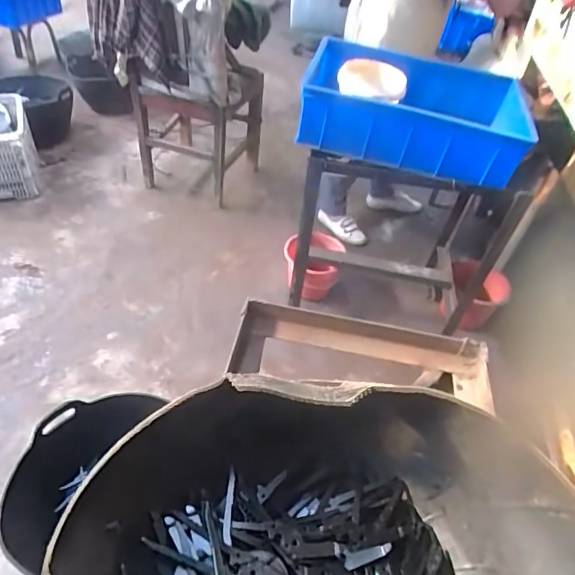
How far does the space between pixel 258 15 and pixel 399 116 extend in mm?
707

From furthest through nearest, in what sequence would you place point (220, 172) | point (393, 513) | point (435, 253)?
point (220, 172), point (435, 253), point (393, 513)

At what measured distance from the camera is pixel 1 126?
6.206ft

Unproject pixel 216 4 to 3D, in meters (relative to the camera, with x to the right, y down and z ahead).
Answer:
(-0.203, -0.809, 1.346)

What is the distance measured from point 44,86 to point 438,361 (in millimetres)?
2491

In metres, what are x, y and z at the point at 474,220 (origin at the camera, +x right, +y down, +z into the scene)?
(0.655, -0.234, 1.650)

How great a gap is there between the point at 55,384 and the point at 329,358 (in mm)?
998

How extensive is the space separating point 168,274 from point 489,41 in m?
1.325

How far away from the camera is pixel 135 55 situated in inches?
61.30

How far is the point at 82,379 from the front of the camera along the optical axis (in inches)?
54.53

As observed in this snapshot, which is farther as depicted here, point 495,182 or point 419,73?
point 419,73

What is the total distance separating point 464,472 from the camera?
0.493 metres

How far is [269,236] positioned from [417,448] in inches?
59.36

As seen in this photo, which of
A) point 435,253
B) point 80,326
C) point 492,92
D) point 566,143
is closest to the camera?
point 492,92

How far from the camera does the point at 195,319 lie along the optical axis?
1592 millimetres

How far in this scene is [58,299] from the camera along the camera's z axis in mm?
1627

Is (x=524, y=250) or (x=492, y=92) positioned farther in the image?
(x=524, y=250)

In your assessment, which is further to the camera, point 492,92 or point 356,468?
point 492,92

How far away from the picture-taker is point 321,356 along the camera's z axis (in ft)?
2.410

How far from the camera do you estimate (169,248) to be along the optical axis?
1888 mm

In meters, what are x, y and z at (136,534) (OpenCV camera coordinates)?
(-0.140, 0.230, 0.439)

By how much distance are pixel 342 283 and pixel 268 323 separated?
96.7 cm

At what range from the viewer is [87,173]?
7.291ft
